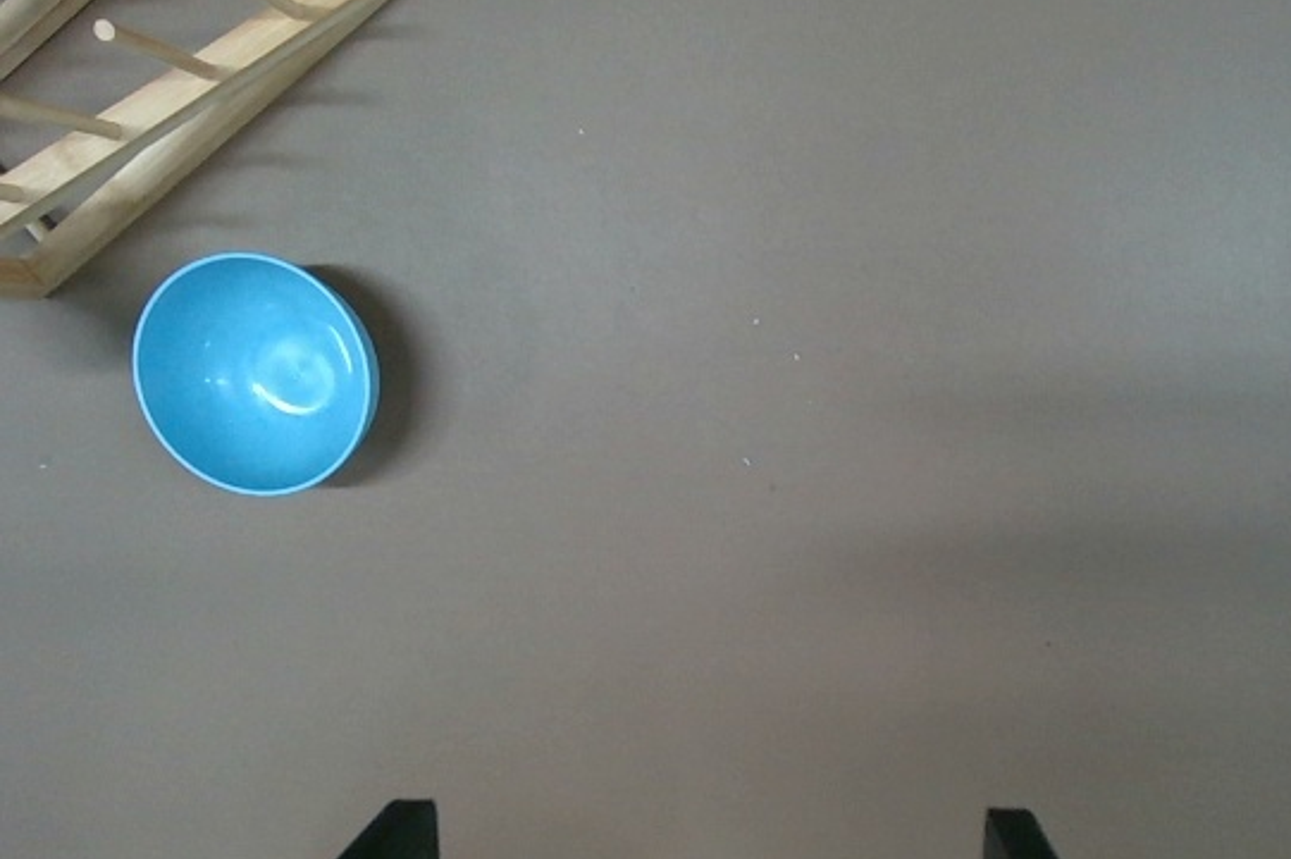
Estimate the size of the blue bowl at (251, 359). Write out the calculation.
True size ≈ 13.2 cm
Edge pixels: (173, 454), (333, 294)
Size in the image = √((333 - 173)² + (454 - 294)²) = 226 px
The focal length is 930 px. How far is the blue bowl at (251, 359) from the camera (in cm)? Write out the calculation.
Distance from the camera = focal length · true size / size in the image = 930 · 13.2 / 226 = 54.3 cm
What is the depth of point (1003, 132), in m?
0.534
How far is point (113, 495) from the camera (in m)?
0.582
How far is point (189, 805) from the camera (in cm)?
62.4
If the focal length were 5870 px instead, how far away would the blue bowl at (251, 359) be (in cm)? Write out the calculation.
Distance from the camera = focal length · true size / size in the image = 5870 · 13.2 / 226 = 342.8 cm
